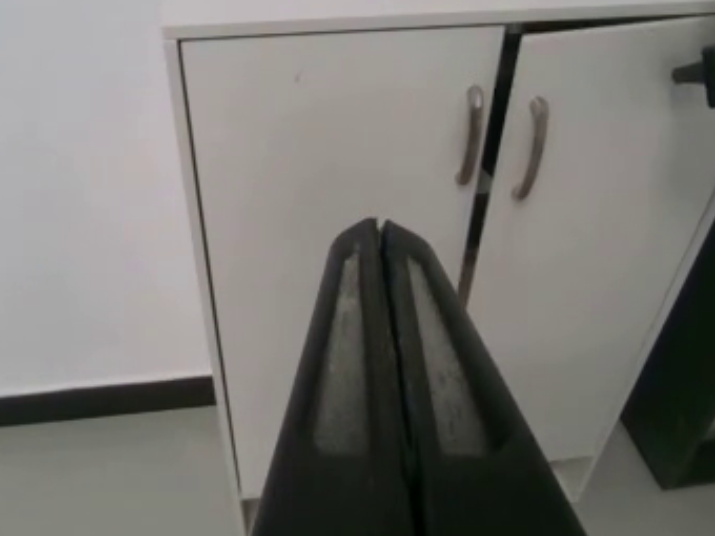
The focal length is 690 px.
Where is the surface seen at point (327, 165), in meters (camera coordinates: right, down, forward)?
(-0.023, -0.076, 0.513)

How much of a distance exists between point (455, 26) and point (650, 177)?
9.38 inches

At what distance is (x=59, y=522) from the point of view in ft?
2.986

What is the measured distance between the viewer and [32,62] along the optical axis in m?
0.671

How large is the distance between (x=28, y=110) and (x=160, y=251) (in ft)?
0.756

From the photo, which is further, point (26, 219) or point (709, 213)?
point (26, 219)

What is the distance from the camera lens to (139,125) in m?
0.738

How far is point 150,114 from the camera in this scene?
2.399 ft

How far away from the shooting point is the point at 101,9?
0.652 metres

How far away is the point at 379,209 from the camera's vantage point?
55.3cm

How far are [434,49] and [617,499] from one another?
0.777 m

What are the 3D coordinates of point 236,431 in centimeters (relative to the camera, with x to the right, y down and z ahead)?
(-12.4, 16.8, 70.0)

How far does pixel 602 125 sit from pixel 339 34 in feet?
0.747

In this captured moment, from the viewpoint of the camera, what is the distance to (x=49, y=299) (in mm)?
870

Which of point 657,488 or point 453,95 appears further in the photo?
point 657,488

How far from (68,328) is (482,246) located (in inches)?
23.24

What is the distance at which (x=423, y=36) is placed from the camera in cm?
46.5

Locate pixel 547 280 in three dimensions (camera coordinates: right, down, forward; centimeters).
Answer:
(17.7, 1.2, 65.4)

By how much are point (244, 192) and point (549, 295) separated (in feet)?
1.053

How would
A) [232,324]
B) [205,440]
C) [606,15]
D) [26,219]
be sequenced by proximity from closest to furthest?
1. [606,15]
2. [232,324]
3. [26,219]
4. [205,440]

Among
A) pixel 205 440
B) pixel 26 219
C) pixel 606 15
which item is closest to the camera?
pixel 606 15

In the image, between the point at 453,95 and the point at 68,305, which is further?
the point at 68,305

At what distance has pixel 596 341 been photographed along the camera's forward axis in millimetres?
732
